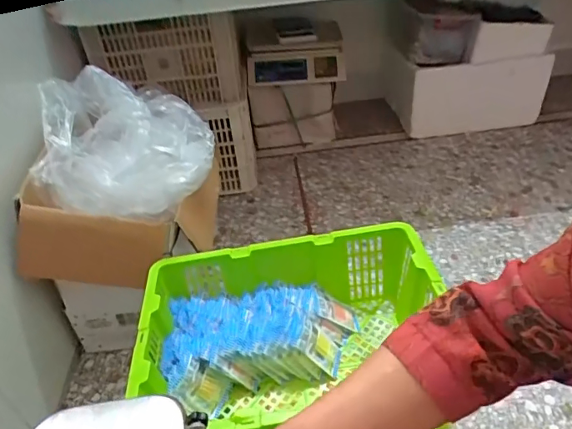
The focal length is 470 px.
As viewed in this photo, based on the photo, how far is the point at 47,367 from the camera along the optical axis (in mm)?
953

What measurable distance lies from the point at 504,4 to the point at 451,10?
163 millimetres

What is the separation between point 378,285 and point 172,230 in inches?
16.25

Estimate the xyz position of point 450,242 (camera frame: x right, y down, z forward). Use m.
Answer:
(0.472, 0.080, 1.350)

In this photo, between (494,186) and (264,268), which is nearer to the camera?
(264,268)

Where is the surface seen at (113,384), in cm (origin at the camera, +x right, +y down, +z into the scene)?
(-37.3, 36.7, 102.0)

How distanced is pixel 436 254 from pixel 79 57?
3.675 feet

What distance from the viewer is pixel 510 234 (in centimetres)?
134.4

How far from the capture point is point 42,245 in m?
0.85

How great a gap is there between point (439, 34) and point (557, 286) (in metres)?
1.61

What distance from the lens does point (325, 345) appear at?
0.82 meters

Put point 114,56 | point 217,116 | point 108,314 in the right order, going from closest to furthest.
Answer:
point 108,314 → point 114,56 → point 217,116

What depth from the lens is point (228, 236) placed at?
145.1 centimetres

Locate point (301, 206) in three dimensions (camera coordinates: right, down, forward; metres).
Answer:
(0.051, -0.026, 1.569)

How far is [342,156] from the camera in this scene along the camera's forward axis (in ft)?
6.20

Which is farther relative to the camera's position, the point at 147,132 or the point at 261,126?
the point at 261,126

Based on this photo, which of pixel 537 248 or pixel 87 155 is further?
pixel 537 248

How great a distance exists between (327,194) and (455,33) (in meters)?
0.76

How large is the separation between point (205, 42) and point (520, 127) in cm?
131.2

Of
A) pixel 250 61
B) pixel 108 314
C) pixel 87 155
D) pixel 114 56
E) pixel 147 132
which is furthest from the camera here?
pixel 250 61

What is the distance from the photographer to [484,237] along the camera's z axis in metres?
1.35

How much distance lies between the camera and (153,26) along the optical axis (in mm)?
1231

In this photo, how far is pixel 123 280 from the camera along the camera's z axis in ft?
3.09
